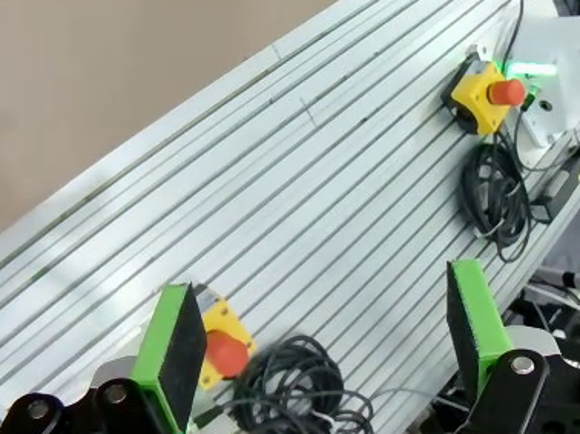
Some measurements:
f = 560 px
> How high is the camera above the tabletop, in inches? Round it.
It's 16 in up.
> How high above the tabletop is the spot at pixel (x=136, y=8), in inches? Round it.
Its height is 0 in.
